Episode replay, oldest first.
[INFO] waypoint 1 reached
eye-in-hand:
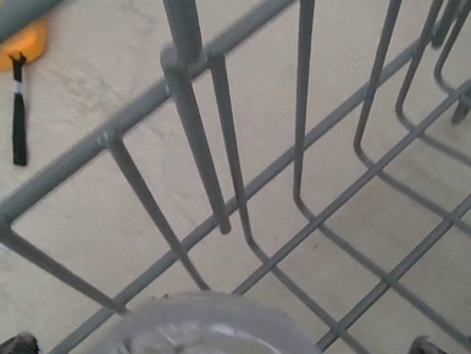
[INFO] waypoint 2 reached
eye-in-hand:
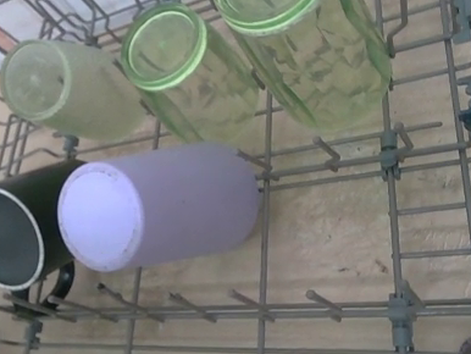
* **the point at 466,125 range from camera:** 240 millimeters
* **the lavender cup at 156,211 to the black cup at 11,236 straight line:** 148 millimeters
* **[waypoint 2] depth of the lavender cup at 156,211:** 256 millimeters
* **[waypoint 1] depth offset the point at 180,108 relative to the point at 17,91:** -201 millimeters
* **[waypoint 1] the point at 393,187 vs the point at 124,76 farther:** The point at 124,76
